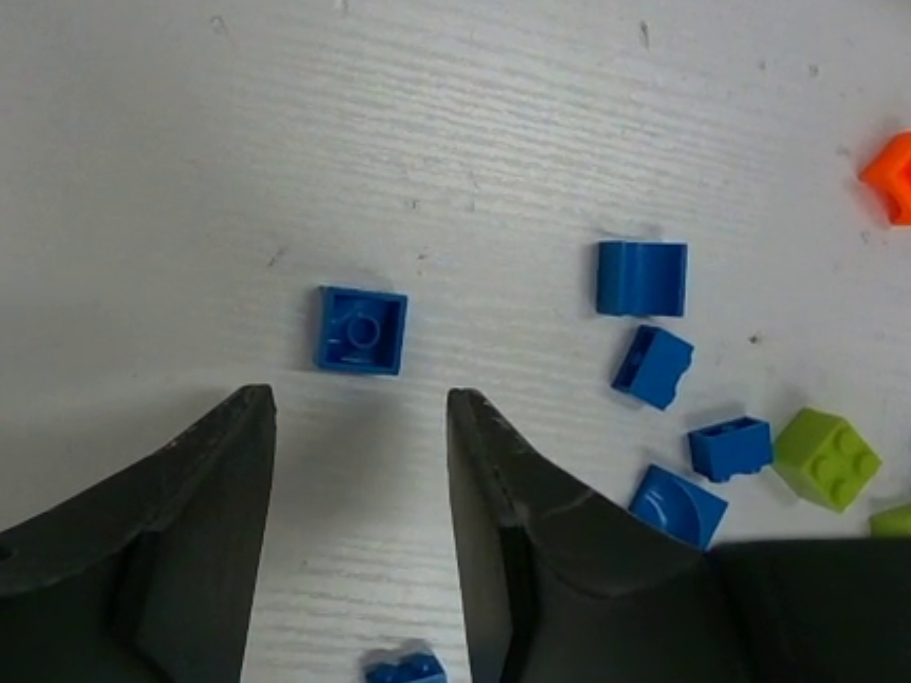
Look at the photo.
Is the blue brick at <361, 329> the wrong answer to 'which is more to the right in this image, the blue brick at <361, 329> or the green brick at <827, 456>?'
yes
Suppose the picture is rotated 270 degrees clockwise. Is the green brick at <827, 456> then in the bottom or top half?
top
If a banner gradually covered the image from the bottom up, which of the blue brick at <361, 329> or the green brick at <827, 456> would be hidden first?
the green brick
